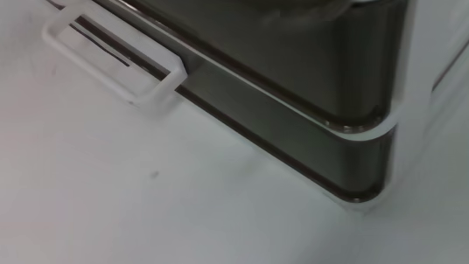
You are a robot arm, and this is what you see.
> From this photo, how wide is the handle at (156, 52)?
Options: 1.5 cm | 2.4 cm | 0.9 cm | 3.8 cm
3.8 cm
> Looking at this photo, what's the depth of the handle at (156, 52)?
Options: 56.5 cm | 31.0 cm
31.0 cm
